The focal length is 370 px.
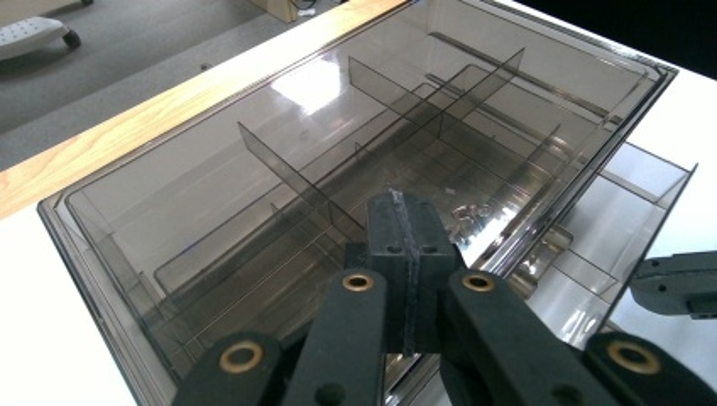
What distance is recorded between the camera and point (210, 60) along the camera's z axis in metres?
1.375

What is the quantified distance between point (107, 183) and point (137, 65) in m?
1.515

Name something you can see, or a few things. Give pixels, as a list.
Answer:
- box lid (254, 170)

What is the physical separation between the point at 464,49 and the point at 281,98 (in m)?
0.123

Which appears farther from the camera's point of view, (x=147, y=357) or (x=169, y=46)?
(x=169, y=46)

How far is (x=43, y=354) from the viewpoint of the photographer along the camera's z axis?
19.7cm

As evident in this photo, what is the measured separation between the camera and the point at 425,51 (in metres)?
0.247

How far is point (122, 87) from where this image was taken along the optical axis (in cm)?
129.4

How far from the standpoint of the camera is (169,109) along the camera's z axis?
0.334 metres

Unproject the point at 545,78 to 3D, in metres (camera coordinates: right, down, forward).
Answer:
(0.104, -0.069, 0.203)

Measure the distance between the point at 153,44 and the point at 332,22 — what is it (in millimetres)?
1365

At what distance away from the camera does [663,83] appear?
16.2 centimetres

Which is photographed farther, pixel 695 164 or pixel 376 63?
pixel 695 164

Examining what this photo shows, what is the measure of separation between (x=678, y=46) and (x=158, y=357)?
0.549 meters

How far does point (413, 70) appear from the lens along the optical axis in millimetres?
248

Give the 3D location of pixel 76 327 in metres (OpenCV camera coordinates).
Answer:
(-0.159, 0.070, 0.205)

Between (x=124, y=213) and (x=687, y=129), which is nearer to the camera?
(x=124, y=213)

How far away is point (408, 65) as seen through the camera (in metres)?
0.242
